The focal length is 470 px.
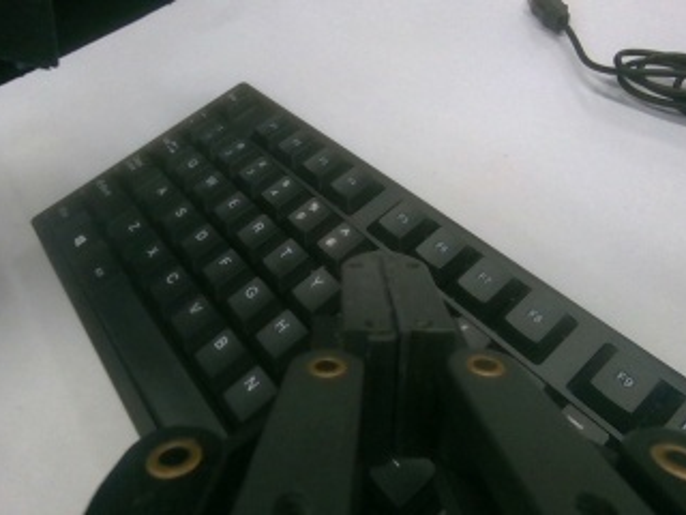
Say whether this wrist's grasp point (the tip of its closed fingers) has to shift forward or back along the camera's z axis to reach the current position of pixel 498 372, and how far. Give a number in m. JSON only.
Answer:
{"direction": "back", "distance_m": 0.044}

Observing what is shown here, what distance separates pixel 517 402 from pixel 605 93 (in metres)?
0.221

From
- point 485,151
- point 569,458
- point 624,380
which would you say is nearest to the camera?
point 569,458

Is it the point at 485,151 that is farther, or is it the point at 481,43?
the point at 481,43

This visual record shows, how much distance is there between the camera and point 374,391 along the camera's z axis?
0.250ft

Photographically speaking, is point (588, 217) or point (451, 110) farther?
point (451, 110)

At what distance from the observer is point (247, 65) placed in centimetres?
29.4

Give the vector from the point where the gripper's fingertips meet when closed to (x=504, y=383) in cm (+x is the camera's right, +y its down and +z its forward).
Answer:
(1.5, 1.1, -4.8)

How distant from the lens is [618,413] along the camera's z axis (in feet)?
0.399

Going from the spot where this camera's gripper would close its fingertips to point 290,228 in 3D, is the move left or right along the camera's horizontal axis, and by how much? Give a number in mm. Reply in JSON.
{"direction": "left", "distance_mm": 28}

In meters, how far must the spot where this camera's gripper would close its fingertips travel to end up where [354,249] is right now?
0.056

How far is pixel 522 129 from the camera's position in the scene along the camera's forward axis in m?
0.221

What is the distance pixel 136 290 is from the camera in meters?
0.179

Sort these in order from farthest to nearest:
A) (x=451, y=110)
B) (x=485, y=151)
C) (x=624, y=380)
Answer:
1. (x=451, y=110)
2. (x=485, y=151)
3. (x=624, y=380)

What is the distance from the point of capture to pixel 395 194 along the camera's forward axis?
0.181m

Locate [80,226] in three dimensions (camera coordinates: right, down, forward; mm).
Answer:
(-116, -14, 203)

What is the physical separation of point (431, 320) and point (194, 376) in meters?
0.103

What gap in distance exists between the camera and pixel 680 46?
0.239 meters

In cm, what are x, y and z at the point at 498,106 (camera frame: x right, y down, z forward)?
(7.8, -7.6, 23.5)

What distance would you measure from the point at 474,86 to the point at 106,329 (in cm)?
20.9

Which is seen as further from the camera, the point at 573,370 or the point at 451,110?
the point at 451,110

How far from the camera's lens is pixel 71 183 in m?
0.251

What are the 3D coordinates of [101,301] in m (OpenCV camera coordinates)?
(-0.092, 0.017, 0.177)

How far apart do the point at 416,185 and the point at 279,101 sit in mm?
105

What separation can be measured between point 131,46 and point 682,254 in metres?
0.354

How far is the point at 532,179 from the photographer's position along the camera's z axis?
0.665 feet

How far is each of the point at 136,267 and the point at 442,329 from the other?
145 mm
